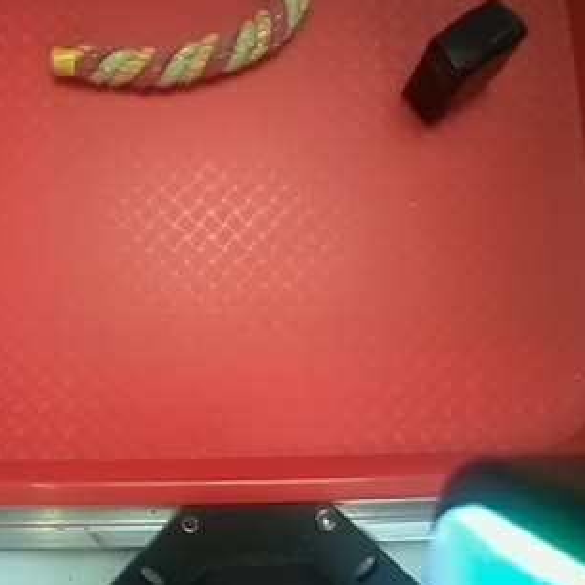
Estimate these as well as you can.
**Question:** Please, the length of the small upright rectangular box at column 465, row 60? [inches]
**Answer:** 2.3in

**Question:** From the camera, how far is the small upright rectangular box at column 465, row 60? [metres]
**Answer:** 0.261m

